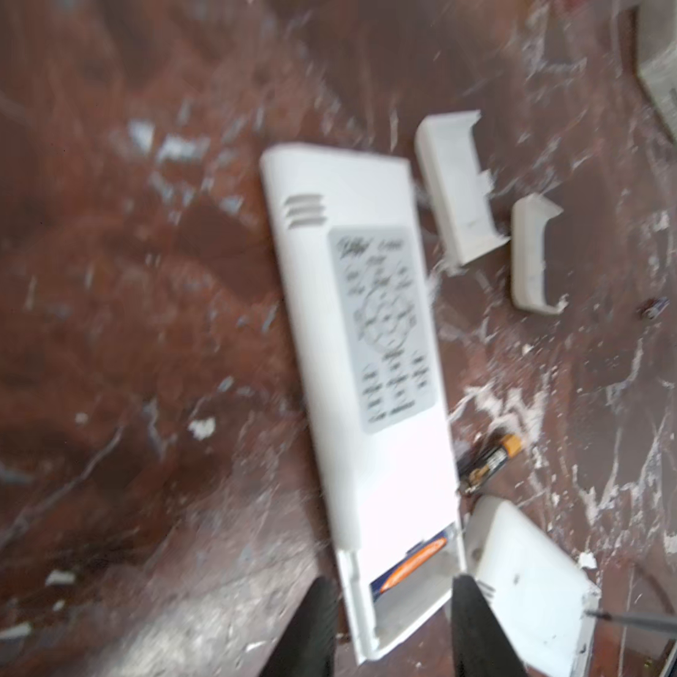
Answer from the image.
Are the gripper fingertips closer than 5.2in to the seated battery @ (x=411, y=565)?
yes
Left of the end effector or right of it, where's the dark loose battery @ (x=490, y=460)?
right
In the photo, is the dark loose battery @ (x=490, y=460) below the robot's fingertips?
no
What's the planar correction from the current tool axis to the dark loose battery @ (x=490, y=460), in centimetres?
4.5cm to the right, 3.3cm down
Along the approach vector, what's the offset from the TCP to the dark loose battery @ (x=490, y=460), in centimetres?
8.8cm
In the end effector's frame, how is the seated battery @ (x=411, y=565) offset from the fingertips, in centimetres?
0.7cm to the right, 3.9cm down, 4.1cm forward
